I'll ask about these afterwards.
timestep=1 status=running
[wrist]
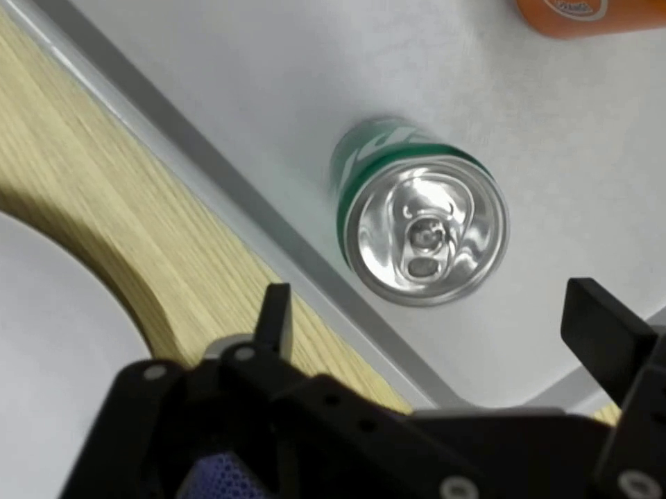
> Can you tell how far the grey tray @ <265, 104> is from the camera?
24.9cm
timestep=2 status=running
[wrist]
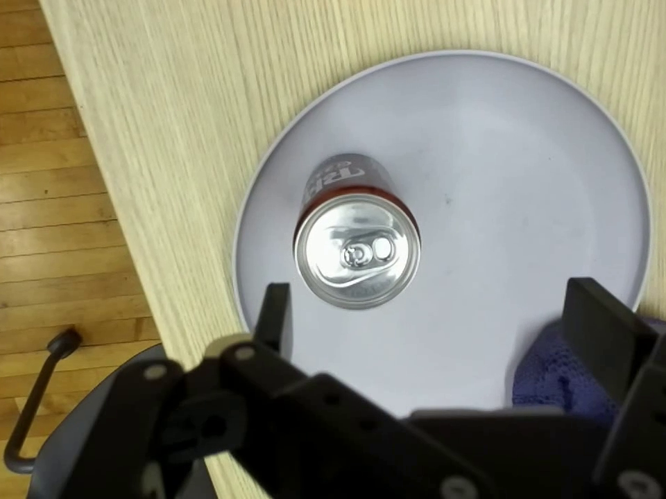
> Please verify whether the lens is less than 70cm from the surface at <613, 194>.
yep
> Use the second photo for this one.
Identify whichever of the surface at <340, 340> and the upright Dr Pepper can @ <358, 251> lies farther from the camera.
the surface at <340, 340>
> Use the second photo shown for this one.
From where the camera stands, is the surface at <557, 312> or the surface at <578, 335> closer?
the surface at <578, 335>
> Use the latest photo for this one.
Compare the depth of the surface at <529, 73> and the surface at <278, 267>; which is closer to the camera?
the surface at <529, 73>
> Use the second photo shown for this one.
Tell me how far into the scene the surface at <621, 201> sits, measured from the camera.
31.5cm
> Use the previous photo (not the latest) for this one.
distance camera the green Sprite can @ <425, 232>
17.4cm
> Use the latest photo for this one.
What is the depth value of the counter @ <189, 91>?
29.5cm
